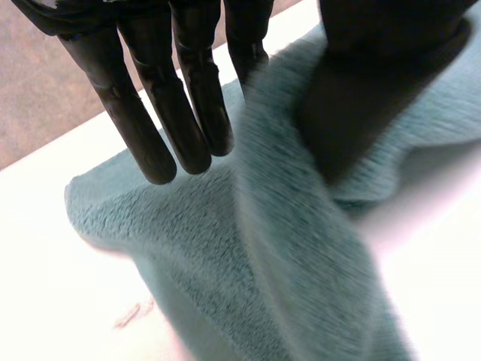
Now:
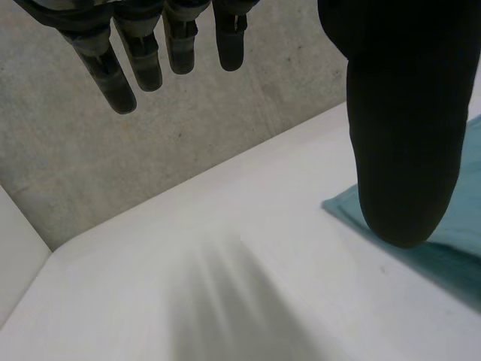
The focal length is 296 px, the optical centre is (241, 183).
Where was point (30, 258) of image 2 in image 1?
out of view
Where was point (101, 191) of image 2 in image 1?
[17, 121]
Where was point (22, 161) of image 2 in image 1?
out of view
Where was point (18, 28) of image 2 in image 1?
out of view
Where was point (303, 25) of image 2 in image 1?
out of view
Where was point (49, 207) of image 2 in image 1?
out of view
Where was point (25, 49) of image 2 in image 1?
out of view
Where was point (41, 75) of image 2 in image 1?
out of view
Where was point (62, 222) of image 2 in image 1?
out of view
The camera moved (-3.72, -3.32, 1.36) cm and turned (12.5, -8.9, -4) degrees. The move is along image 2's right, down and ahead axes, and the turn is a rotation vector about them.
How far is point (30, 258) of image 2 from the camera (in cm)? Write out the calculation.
Same point in image 1: out of view, so can't triangulate
Depth ≈ 53.8 cm
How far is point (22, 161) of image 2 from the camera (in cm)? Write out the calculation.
Same point in image 1: out of view, so can't triangulate
Depth ≈ 58.4 cm
